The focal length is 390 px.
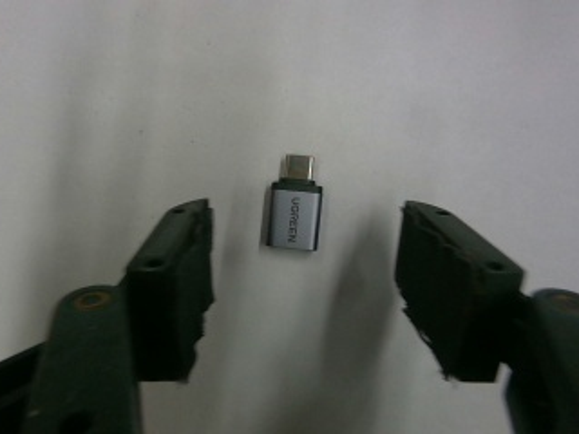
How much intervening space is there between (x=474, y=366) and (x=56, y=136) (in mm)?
125

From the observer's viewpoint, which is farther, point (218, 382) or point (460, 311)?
point (218, 382)

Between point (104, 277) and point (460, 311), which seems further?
point (104, 277)

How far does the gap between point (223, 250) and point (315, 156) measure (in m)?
0.039

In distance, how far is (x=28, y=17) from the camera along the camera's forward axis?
117mm

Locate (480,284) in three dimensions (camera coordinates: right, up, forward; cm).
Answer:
(3.2, -1.1, 6.7)

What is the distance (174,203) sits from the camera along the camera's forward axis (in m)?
0.116

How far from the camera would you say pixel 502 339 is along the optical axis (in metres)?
0.071

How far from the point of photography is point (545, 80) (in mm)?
118

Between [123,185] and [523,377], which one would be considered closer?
[523,377]

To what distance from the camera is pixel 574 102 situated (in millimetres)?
118

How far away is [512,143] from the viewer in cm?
11.8

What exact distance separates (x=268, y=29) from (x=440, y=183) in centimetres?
6.9

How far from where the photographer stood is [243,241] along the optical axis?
116 millimetres

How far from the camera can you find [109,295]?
0.066 m

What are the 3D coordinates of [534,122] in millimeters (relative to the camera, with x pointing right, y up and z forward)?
(72, 28, 118)

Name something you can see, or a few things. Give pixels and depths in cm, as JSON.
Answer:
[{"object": "small grey adapter", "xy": [294, 216], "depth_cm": 11.1}]

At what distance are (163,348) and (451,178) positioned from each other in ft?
0.300
